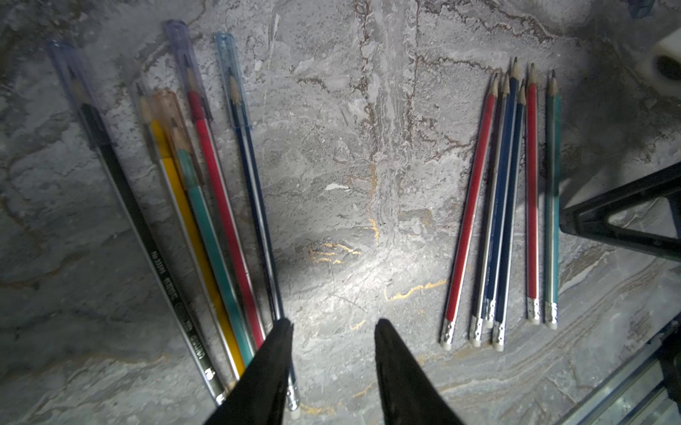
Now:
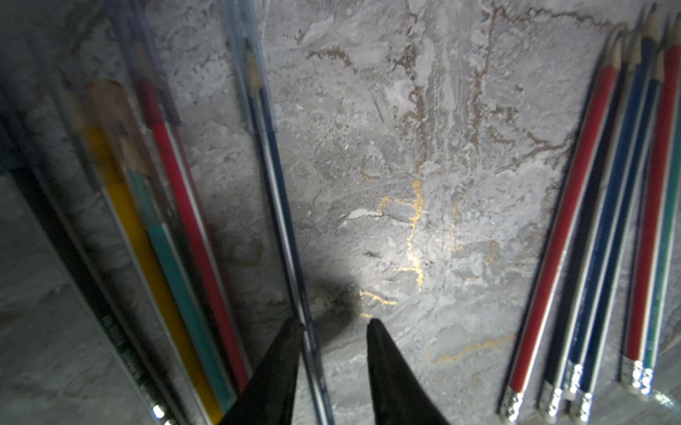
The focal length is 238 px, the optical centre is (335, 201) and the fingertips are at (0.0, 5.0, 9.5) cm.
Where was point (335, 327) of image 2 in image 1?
[316, 270]
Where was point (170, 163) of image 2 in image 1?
[205, 146]
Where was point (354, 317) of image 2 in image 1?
[330, 263]
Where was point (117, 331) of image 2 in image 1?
[161, 263]
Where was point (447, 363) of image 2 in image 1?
[399, 301]
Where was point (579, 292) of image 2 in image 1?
[487, 245]
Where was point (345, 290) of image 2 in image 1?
[323, 242]
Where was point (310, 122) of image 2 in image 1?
[298, 123]
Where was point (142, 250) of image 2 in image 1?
[182, 205]
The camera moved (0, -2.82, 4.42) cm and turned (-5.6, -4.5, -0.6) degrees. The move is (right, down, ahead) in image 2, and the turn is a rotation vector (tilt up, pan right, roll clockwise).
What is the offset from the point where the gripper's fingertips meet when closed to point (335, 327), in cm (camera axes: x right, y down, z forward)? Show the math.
Match in image 1: (316, 270)
Lens distortion: small
Without the rotation = (316, 270) rotated by (5.6, 4.5, 0.6) degrees = (334, 245)
Shift in y = 245 − 327 = -82 px
Pixels from centre = 245 − 201 = 44 px
Depth = (focal length × move down − pixels from centre × move ahead) ÷ shift = (238 × (-2.82) − 44 × 4.42) ÷ (-82) = (-671.16 − 194.48) ÷ (-82) = -865.64 ÷ (-82) = 10.6 cm
Right of the camera ≈ 0.0 cm
Down from the camera ≈ 5.2 cm
Offset = (right, down, depth) − fingertips = (0.0, 5.2, 10.6) − (0.0, 5.0, 9.5) = (0.0, 0.2, 1.1) cm
Between the fingers? maybe
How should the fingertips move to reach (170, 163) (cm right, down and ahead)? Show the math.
Match in image 1: (205, 146)
Lens distortion: small
Without the rotation = (205, 146) rotated by (5.6, 4.5, 0.6) degrees = (226, 122)
Shift in x = 226 − 170 = 56 px
Pixels from centre = 226 − 335 = -109 px
Depth = (focal length × move right − pixels from centre × move ahead) ÷ shift = (238 × 0 − (-109) × 4.42) ÷ 56 = (0 − (-481.78)) ÷ 56 = 481.78 ÷ 56 = 8.6 cm
Right of the camera = (x − centre x) × depth ÷ focal length = (170 − 335) × 8.6 ÷ 238 = -6.0 cm
Down from the camera = (y − centre y) × depth ÷ focal length = (163 − 201) × 8.6 ÷ 238 = -1.4 cm
Offset = (right, down, depth) − fingertips = (-6.0, -1.4, 8.6) − (0.0, 5.0, 9.5) = (-6.0, -6.4, -0.9) cm
Between the fingers? no
